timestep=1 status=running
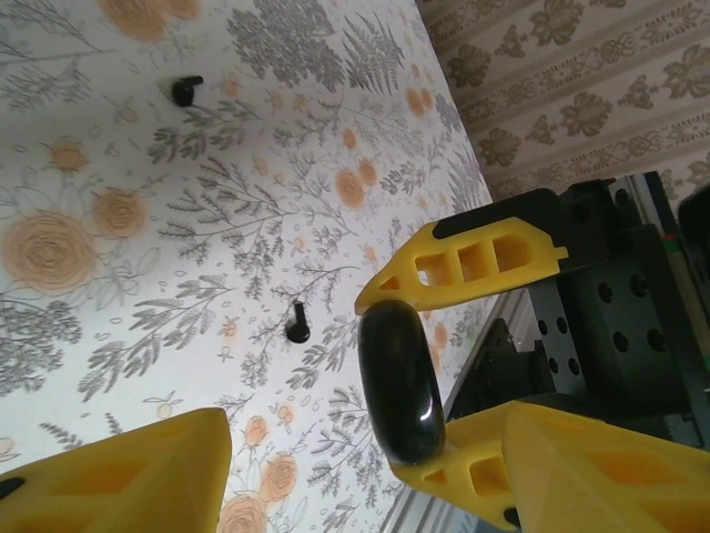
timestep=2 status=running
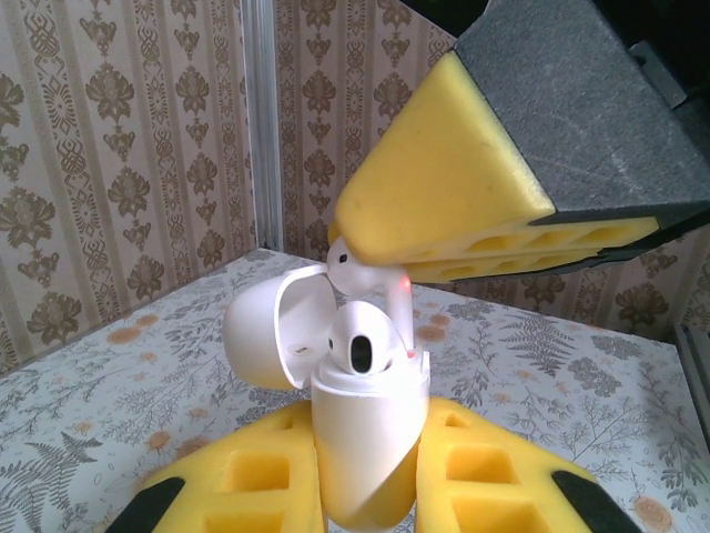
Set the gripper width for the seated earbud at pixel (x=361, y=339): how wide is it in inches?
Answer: 0.5 inches
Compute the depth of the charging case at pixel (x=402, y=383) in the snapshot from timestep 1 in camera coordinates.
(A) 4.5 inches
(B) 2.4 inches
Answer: A
